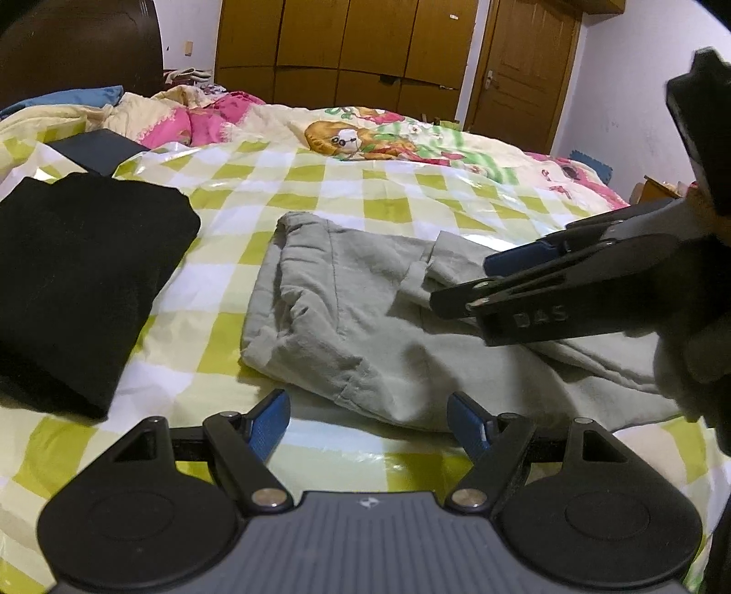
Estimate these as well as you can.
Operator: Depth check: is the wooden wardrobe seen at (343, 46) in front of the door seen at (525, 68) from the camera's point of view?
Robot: yes
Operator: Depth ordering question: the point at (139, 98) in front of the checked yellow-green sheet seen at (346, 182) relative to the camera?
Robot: no
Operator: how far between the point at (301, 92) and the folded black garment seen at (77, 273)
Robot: 2227 millimetres
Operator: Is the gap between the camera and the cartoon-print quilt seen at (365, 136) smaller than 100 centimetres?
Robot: yes
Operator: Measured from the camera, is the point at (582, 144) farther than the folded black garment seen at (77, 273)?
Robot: yes
